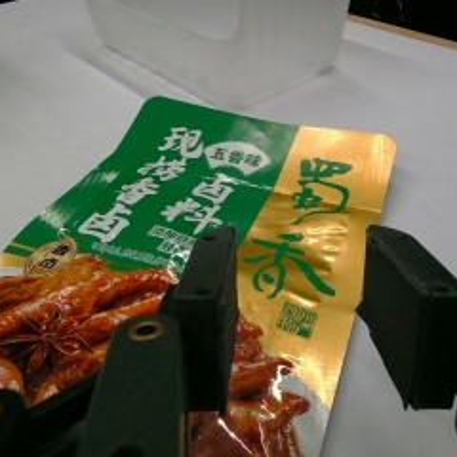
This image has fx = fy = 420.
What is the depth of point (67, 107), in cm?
31.2
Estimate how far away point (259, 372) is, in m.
0.149
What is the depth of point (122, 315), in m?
0.163
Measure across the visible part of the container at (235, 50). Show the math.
True span ≈ 19.2 cm
Edges: (120, 54), (336, 54)
Apparent span = 336 - 120 = 216 px
